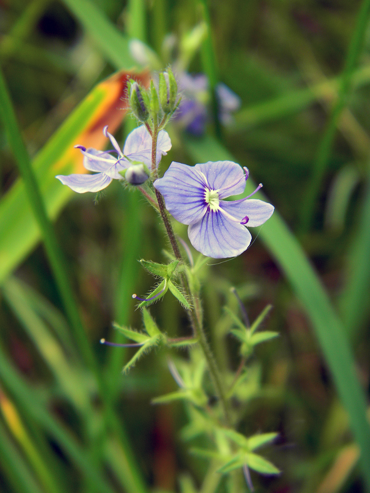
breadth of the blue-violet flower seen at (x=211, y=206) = 1.0 centimetres.
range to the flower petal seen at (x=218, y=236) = 5.6 centimetres.
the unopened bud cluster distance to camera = 5.5 centimetres.
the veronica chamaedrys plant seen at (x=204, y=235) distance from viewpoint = 5.6 centimetres.
